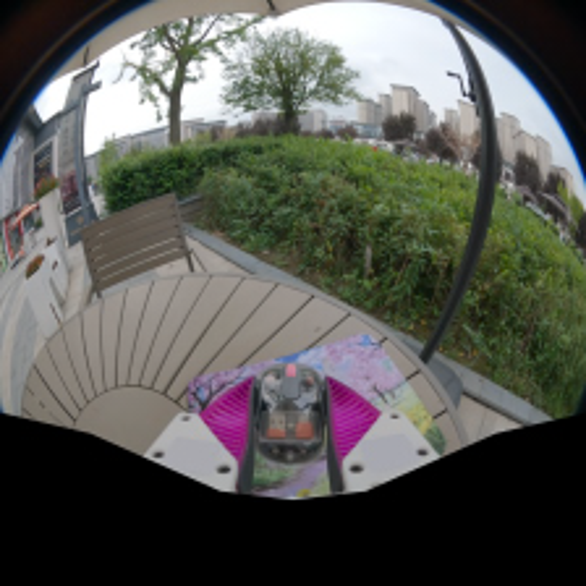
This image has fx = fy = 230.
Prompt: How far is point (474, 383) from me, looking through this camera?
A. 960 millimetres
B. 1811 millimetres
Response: A. 960 millimetres

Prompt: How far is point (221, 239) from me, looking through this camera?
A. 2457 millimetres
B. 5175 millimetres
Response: A. 2457 millimetres

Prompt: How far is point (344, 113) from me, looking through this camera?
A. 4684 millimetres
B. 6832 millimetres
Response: A. 4684 millimetres

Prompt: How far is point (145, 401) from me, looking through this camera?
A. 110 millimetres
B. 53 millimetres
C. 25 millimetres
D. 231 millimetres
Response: D. 231 millimetres

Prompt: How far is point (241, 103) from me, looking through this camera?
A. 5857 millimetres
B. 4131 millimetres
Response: B. 4131 millimetres

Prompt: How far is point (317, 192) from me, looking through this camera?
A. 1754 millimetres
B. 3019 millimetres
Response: A. 1754 millimetres

